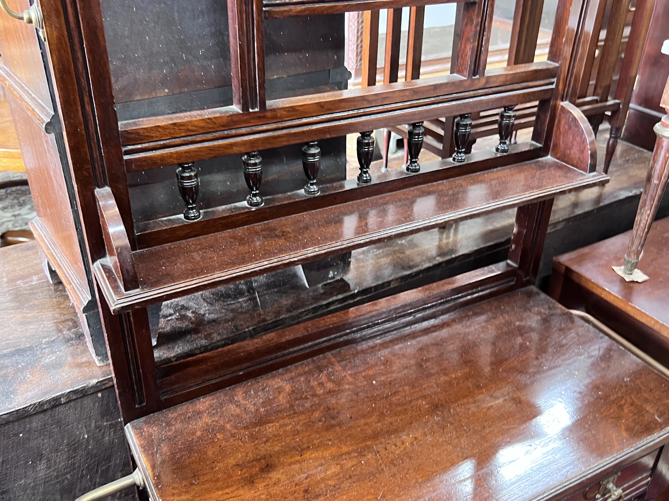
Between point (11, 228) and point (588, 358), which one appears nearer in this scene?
point (588, 358)

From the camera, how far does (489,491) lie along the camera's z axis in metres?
0.92

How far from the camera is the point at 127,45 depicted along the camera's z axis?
829 millimetres

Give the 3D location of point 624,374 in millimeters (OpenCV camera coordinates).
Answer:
(591, 254, 1164)

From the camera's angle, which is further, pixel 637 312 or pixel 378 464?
pixel 637 312

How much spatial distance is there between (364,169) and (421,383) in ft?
1.42

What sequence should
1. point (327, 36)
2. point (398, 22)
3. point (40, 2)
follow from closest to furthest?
point (40, 2) → point (327, 36) → point (398, 22)

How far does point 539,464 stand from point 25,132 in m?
1.11

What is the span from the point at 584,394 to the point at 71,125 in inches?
39.8

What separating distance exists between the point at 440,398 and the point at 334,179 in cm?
49

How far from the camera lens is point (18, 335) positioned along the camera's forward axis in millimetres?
1182

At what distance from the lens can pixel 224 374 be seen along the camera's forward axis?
110cm

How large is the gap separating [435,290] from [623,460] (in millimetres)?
498

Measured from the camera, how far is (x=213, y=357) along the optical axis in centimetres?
109

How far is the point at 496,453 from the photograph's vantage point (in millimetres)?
980

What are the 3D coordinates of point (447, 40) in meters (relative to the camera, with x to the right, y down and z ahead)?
(0.68, -1.25, 3.40)

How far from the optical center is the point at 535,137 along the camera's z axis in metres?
1.24

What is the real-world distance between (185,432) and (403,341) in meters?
0.49

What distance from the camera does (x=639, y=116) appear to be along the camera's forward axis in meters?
2.02

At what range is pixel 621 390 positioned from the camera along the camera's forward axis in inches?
44.3

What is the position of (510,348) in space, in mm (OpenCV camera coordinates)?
(377, 210, 1222)

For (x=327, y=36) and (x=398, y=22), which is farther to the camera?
(x=398, y=22)

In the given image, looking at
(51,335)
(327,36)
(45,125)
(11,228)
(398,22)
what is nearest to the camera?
(45,125)
